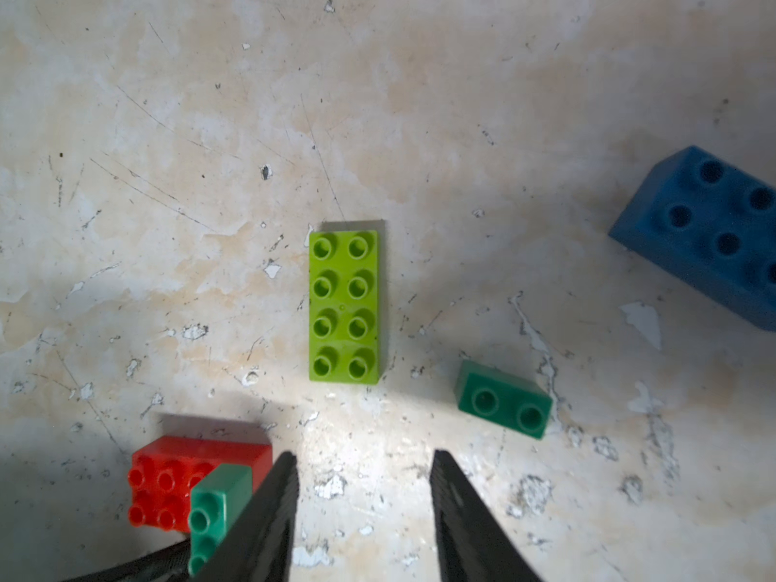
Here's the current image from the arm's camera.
Q1. Which one, the lime brick near column 344, row 305 or the blue brick near column 720, row 241, is not the rightmost of the two?
A) the blue brick
B) the lime brick
A1. B

Q2. If the blue brick near column 720, row 241 tows the lime brick near column 344, row 305 behind it, which way is the pair heading in the image, left or right?
A) left
B) right
A2. B

